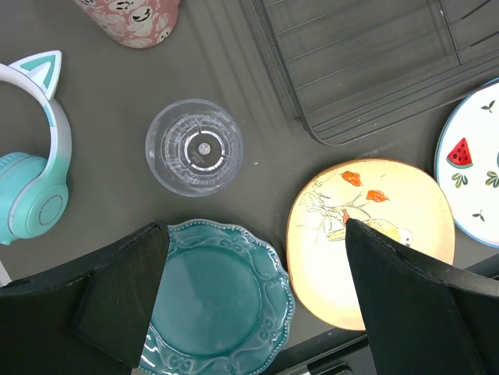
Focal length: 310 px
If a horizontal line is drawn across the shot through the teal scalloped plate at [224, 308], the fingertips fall above it.
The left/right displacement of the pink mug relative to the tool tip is 10.7 cm left.
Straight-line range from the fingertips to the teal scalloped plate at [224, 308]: 24.5 cm.
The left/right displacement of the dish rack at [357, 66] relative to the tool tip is 11.6 cm right.
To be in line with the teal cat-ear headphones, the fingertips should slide 20.8 cm left.
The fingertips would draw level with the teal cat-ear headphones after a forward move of 9.8 cm.
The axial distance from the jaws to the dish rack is 25.1 cm.
